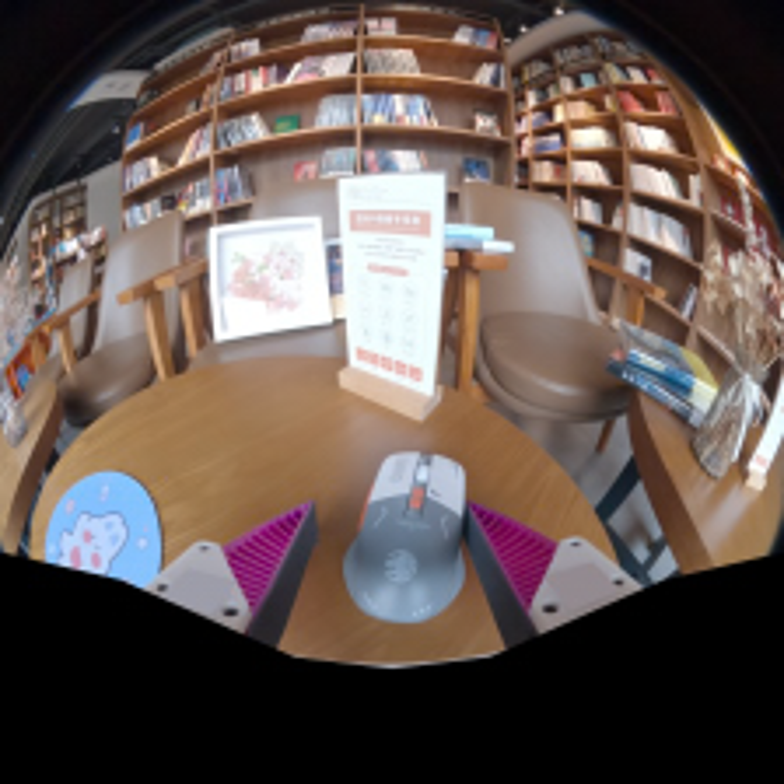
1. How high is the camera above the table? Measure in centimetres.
18.9 cm
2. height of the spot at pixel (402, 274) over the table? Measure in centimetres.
12.9 cm
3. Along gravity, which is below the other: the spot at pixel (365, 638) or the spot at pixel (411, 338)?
The spot at pixel (365, 638)
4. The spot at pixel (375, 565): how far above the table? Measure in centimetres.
4.5 cm
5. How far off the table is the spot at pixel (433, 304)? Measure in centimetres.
10.8 cm
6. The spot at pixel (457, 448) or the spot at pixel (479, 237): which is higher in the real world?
The spot at pixel (479, 237)
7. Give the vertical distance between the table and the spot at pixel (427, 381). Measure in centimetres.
3.4 cm
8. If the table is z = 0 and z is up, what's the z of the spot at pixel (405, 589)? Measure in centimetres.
3.5 cm
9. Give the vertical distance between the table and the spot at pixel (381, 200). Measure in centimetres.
19.1 cm
